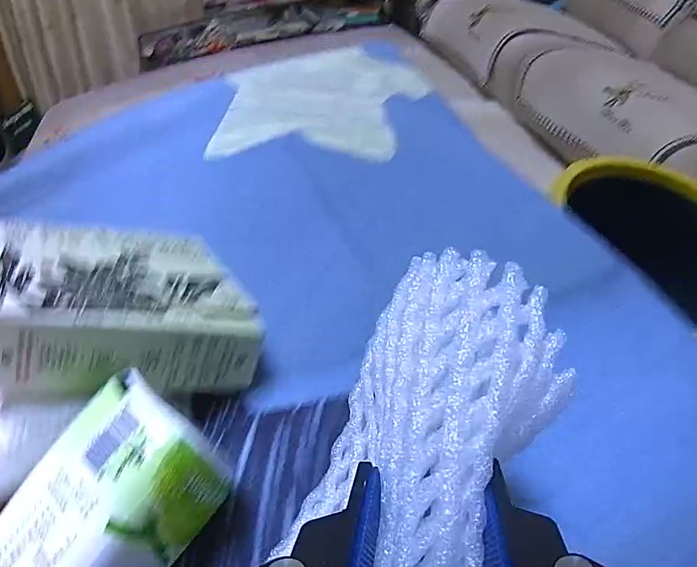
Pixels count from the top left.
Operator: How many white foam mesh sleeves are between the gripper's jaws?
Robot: One sleeve
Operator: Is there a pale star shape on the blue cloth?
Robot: Yes, there is a pale star shape on the blue cloth.
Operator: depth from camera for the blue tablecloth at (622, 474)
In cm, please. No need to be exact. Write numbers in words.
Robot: Seventeen centimetres
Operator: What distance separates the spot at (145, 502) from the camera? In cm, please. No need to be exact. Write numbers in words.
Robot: Twelve centimetres
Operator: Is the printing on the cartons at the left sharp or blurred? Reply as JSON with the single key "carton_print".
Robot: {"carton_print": "blurred"}
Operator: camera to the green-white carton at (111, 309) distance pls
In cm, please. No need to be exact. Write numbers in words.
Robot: Fifteen centimetres
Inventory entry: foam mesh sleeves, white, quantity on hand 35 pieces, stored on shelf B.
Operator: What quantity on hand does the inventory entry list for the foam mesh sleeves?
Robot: 35 pieces
